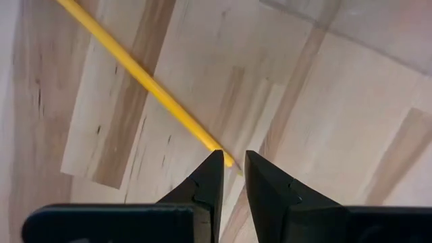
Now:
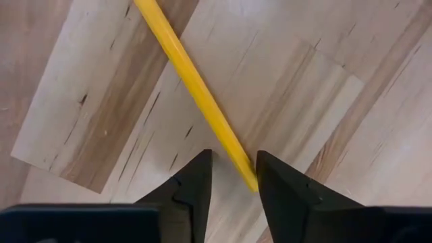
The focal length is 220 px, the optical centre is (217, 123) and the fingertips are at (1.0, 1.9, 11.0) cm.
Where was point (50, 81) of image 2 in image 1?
[77, 121]
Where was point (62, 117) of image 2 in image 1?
[87, 143]
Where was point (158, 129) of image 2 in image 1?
[149, 141]
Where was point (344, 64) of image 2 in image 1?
[267, 77]
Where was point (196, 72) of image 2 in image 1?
[169, 96]
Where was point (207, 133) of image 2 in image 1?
[183, 138]
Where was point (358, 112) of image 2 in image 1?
[286, 107]
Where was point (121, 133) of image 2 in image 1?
[125, 147]
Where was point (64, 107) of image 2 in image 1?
[87, 138]
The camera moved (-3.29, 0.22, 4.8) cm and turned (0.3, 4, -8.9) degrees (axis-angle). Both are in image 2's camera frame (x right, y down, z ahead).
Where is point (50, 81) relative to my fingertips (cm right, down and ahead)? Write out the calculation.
Match in image 1: (77, 121)
Lens distortion: small
Corrected for the turn = (77, 121) rotated by (-0.3, -4, 8.9) degrees = (57, 98)
Disparity in y = 98 - 81 = 17 px
Pixels from centre = 98 - 123 = -25 px
Depth = (focal length * move down - pixels from centre * move ahead) / disparity = (220 * 0.22 - (-25) * 4.8) / 17 = (48.4 - (-120)) / 17 = 168.4 / 17 = 9.9 cm
Right of the camera = (x - centre x) * depth / focal length = (50 - 217) * 9.9 / 220 = -7.5 cm
Down from the camera = (y - centre y) * depth / focal length = (81 - 123) * 9.9 / 220 = -1.9 cm
From the fingertips = (right, down, depth) - fingertips = (-7.5, -1.9, 9.9) - (1.0, 1.9, 11.0) = (-8.5, -3.8, -1.1) cm
Would closing now pinch that exact spot? no
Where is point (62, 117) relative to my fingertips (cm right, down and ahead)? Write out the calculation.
Match in image 1: (87, 143)
Lens distortion: small
Corrected for the turn = (87, 143) rotated by (-0.3, -4, 8.9) degrees = (64, 123)
Disparity in y = 123 - 117 = 6 px, too small to triangulate
Estimated depth ~ 10.0 cm
Right of the camera = (x - centre x) * depth / focal length = (62 - 217) * 10.0 / 220 = -7.0 cm
Down from the camera = (y - centre y) * depth / focal length = (117 - 123) * 10.0 / 220 = -0.3 cm
From the fingertips = (right, down, depth) - fingertips = (-7.0, -0.3, 10.0) - (1.0, 1.9, 11.0) = (-8.0, -2.2, -1.0) cm
Would closing now pinch that exact spot? no
